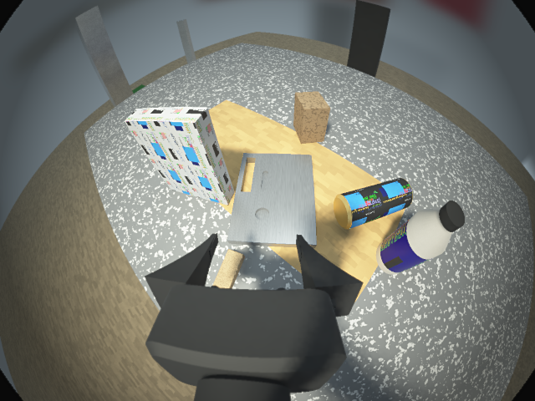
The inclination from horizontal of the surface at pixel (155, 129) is 90 degrees.
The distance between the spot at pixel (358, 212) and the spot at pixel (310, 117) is 190 mm.
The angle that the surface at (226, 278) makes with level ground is 1 degree.
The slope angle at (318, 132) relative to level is 90 degrees.
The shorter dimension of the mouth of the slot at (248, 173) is 16 mm.
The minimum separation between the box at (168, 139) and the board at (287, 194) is 5 mm.
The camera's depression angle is 59 degrees.
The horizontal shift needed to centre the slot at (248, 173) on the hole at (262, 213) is 81 mm.
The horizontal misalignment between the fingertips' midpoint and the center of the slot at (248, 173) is 152 mm.
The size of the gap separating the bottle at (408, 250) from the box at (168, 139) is 247 mm.
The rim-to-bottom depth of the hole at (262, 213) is 7 mm.
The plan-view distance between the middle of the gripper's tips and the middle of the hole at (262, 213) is 73 mm.
